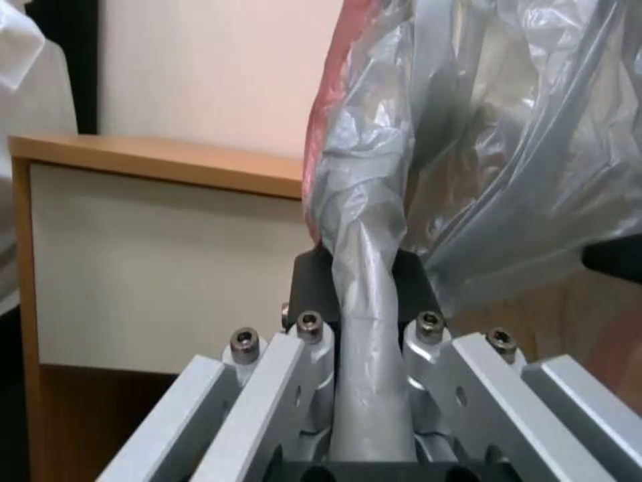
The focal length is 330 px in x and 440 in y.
Seen from the camera, of the surface at (259,57) and the surface at (46,280) the further one is the surface at (259,57).
For the surface at (208,72) versus the surface at (623,177), the deeper object is the surface at (208,72).
The distance from the camera to the surface at (111,159) comes out to 27.0 centimetres.
Along the camera's viewing axis, the surface at (253,116) is 61.2 centimetres out.
